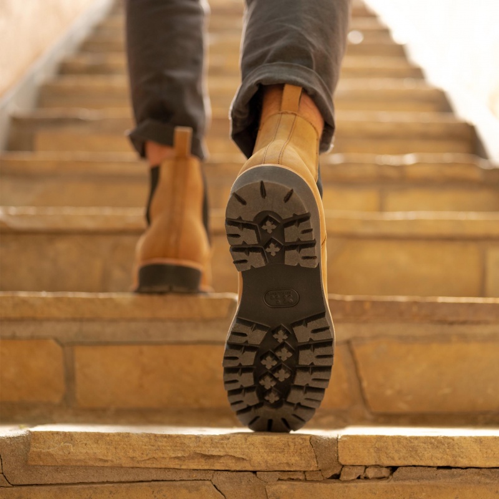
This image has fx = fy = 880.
(1) How far does the camera sit from the boot at (280, 272), in m?
Solution: Approx. 0.894 meters.
(2) Give me the depth of the rolled trouser cuff at (253, 101). Use m.
Solution: Approx. 0.959 meters.
(3) How far back from the lens is the sandy colored stone at (170, 447), in m?
Solution: Approx. 0.901 meters.
